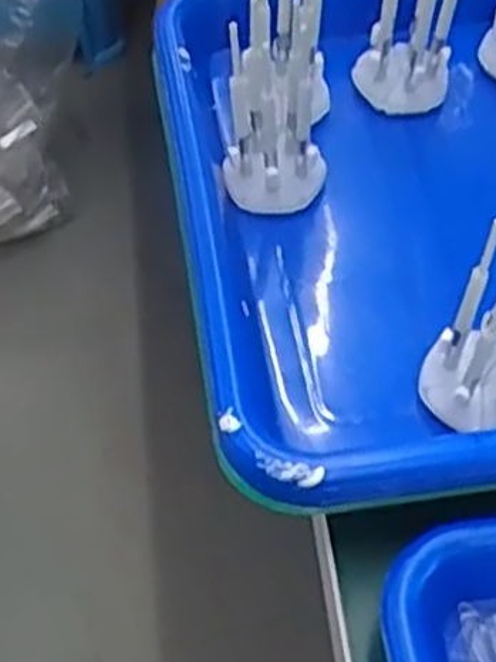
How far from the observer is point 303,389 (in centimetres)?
34.6

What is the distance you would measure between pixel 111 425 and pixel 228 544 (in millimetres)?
243

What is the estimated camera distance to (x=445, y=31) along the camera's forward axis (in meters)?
0.40

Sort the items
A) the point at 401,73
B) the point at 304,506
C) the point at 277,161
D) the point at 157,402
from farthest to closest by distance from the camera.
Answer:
the point at 157,402
the point at 401,73
the point at 277,161
the point at 304,506

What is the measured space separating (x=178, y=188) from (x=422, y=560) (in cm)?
16.7

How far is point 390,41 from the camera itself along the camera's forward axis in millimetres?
406

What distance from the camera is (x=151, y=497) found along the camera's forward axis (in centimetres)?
130.7

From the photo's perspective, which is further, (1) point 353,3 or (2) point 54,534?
(2) point 54,534

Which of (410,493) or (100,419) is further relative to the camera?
(100,419)

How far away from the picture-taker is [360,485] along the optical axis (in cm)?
29.4

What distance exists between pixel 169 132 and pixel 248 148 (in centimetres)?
4.3

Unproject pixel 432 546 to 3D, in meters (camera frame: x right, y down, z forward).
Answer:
(0.056, 0.065, 0.290)

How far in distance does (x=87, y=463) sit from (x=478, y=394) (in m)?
1.03

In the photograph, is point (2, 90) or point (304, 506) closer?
point (304, 506)

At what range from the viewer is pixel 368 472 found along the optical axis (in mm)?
294

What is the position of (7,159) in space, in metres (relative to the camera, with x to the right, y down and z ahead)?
(-0.326, -0.231, 1.329)

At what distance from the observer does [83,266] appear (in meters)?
1.38

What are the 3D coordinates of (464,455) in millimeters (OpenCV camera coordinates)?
(66, 38, 298)

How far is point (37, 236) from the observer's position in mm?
1402

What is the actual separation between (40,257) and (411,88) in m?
1.05

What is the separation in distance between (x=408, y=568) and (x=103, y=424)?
104.2 cm

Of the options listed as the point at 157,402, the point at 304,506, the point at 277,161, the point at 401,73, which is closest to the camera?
the point at 304,506

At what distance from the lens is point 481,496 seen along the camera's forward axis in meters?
0.31
